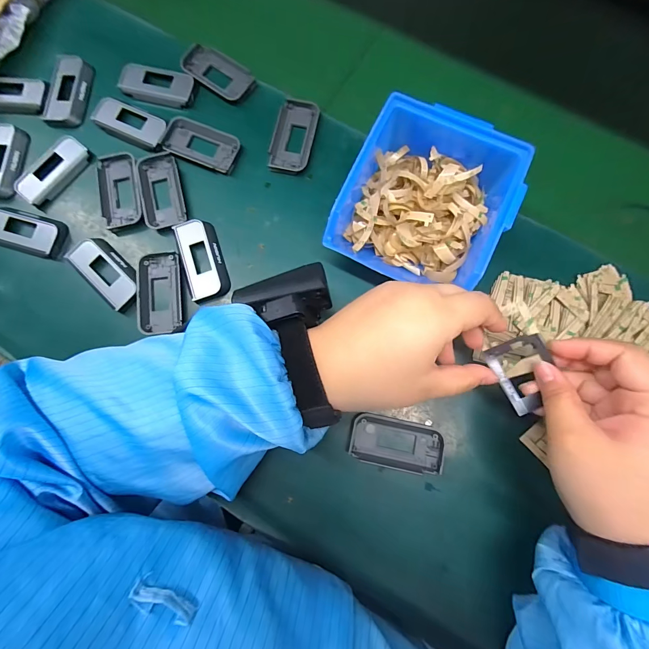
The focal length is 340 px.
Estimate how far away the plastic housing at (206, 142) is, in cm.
32.7
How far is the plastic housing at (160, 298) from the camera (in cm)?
30.9
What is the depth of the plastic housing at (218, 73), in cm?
34.3
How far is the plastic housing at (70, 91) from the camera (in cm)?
34.0
